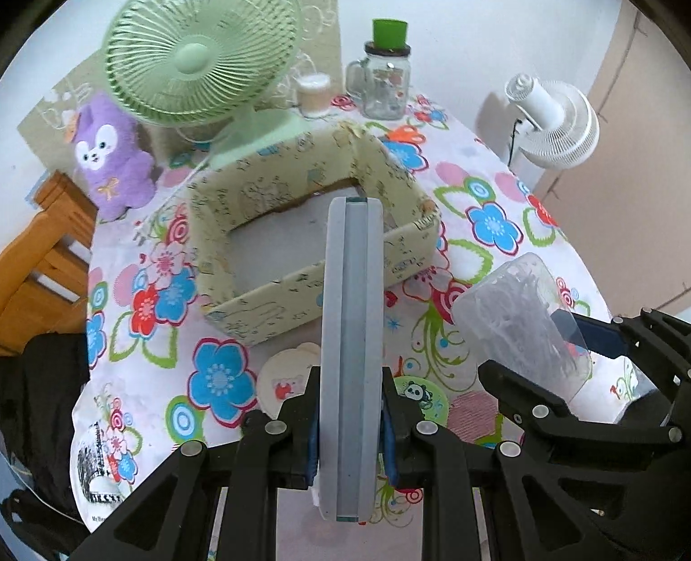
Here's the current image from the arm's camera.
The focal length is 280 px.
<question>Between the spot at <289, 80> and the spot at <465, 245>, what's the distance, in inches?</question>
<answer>16.7</answer>
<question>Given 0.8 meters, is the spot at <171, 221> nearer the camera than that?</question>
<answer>yes</answer>
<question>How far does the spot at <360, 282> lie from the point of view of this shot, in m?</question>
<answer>0.090</answer>
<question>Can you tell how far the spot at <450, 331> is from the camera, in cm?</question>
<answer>26.2</answer>
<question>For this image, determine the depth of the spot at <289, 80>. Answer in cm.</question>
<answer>40.9</answer>
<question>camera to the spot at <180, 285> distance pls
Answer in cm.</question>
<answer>29.5</answer>
